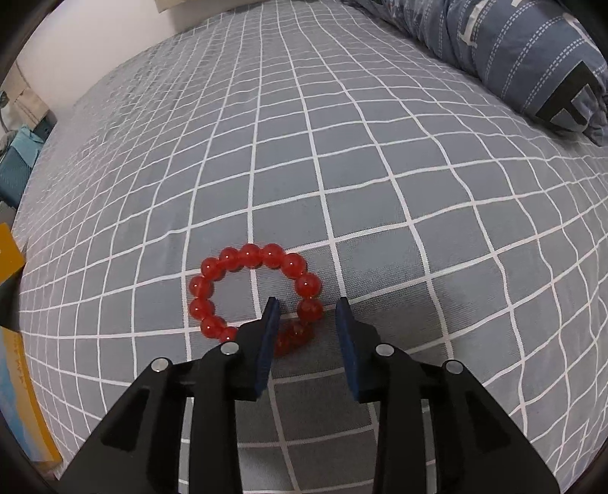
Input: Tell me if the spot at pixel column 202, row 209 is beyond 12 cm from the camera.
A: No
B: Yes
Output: B
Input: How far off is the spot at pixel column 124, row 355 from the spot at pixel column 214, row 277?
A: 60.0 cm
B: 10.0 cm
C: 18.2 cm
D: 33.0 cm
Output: B
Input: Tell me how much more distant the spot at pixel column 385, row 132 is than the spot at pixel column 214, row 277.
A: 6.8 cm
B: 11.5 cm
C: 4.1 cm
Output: C
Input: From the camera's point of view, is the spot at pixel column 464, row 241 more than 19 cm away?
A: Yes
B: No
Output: B
